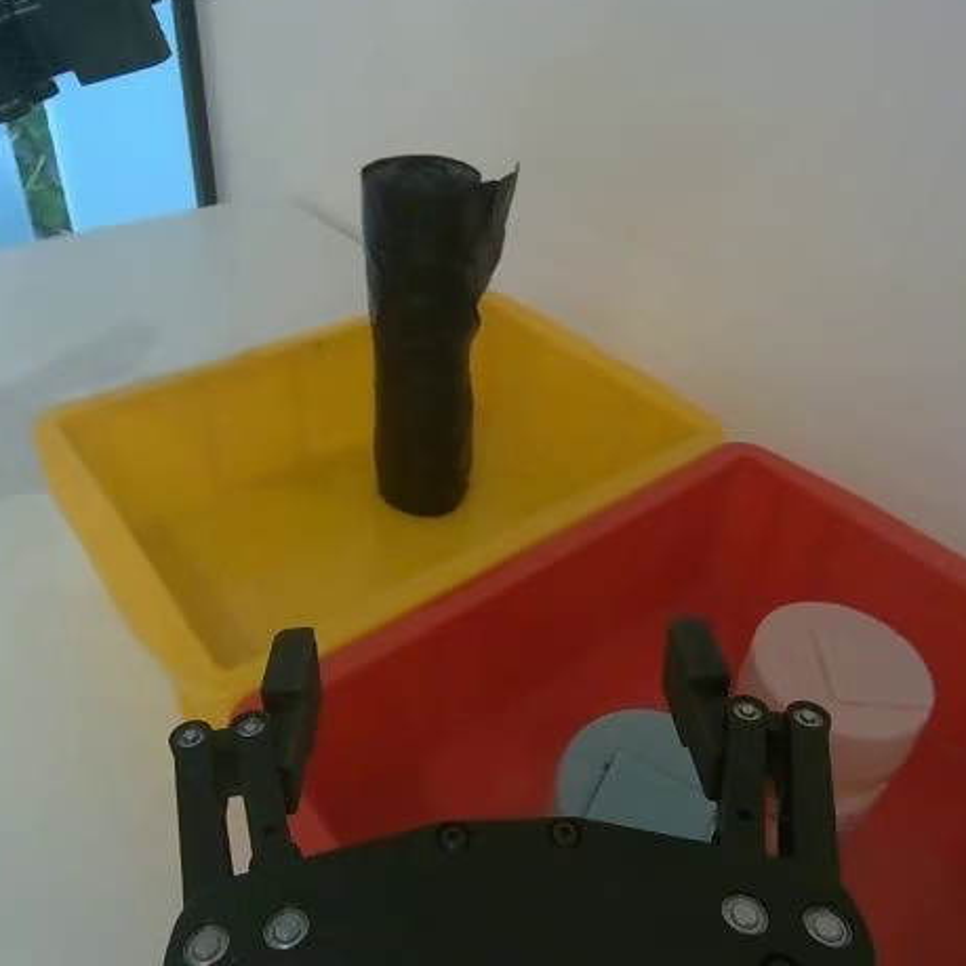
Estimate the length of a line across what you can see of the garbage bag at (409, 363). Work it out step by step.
Actual size ≈ 16.2 cm
Edges: (388, 502), (442, 159)
Size in the image = sqrt((442 - 388)^2 + (502 - 159)^2) = 347 px
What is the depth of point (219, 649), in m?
0.337
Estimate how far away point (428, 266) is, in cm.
32.4
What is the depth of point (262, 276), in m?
0.618
